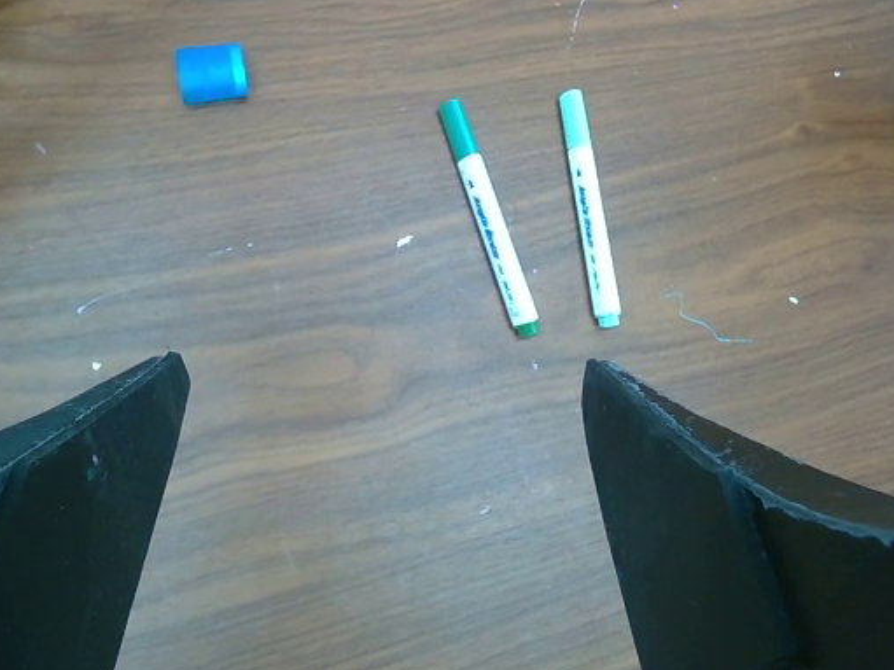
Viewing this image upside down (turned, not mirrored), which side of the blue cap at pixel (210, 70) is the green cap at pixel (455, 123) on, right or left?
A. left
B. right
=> A. left
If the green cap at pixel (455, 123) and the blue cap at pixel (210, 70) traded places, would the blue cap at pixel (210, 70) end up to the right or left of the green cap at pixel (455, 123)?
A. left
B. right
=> B. right
